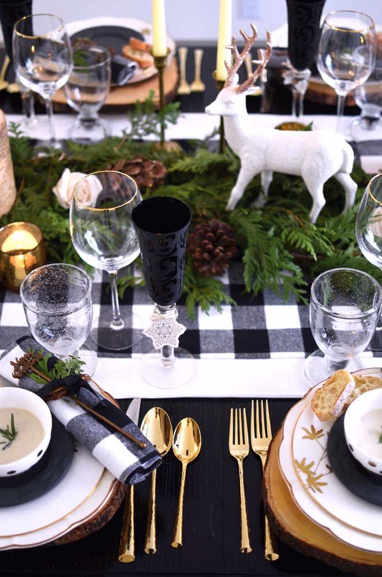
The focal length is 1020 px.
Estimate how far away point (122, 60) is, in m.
1.74
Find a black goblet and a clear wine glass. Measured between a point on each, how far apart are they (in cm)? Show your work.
Black goblet: pixel (164, 284), depth ≈ 117.5 cm
Clear wine glass: pixel (106, 243), depth ≈ 126.4 cm
Offset in the image plane ≈ 9.1 cm
Depth offset = 126.4 − 117.5 = 8.9 cm
Distance = √(offset in the image plane² + depth offset²) = √(9.1² + 8.9²) = 12.7 cm
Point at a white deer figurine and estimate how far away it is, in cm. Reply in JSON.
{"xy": [278, 143], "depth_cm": 136.2}
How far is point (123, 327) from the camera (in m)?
1.35
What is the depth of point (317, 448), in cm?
110.4
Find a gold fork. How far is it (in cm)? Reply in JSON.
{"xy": [262, 452], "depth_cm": 115.1}
